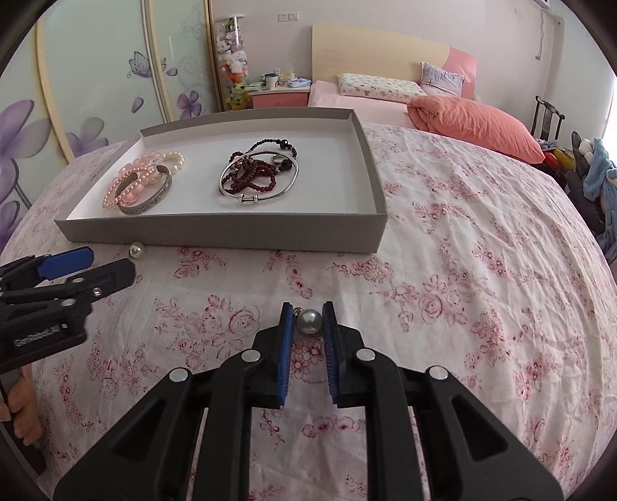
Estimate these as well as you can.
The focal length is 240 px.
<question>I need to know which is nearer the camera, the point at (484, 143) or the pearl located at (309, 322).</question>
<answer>The pearl located at (309, 322) is closest.</answer>
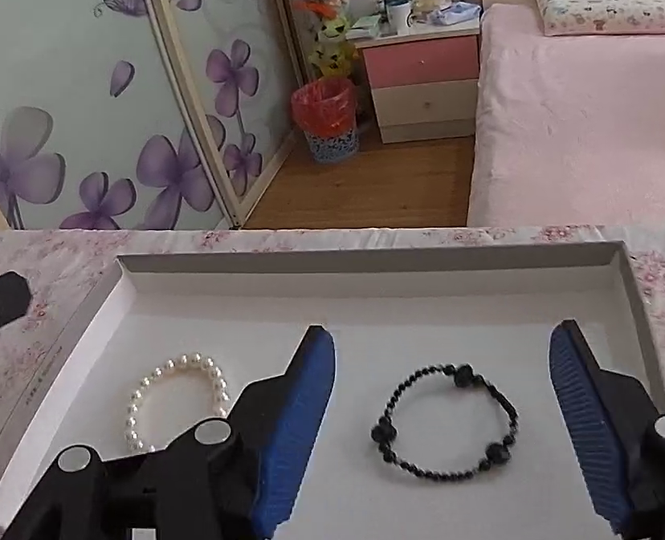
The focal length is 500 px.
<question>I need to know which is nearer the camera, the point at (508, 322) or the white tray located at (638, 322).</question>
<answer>The white tray located at (638, 322) is closest.</answer>
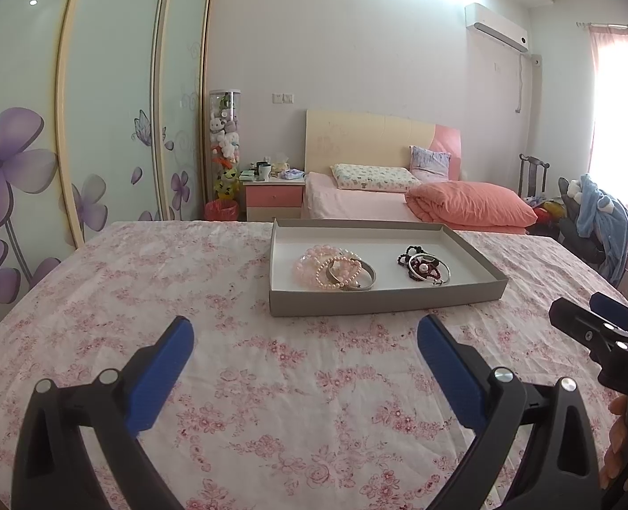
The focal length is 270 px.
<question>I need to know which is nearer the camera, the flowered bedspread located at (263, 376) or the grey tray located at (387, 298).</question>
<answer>The flowered bedspread is closest.</answer>
